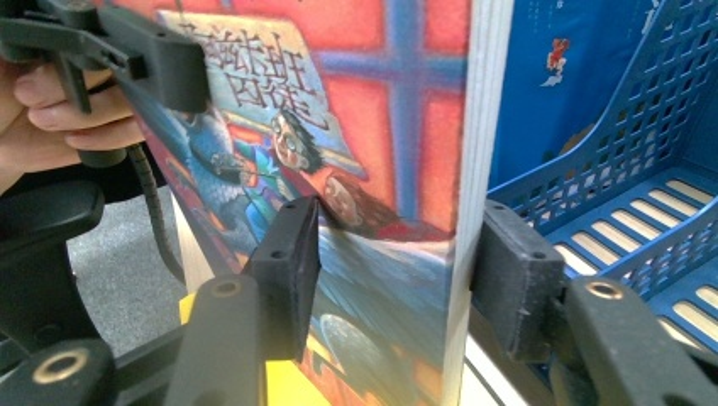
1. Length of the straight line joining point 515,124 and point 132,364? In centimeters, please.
Roughly 29 cm.
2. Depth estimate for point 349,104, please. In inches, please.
Roughly 3 in.
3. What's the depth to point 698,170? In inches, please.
Roughly 13 in.
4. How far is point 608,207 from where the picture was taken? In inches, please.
Roughly 13 in.
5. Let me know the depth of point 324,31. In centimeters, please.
Roughly 7 cm.
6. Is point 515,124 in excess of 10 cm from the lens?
Yes.
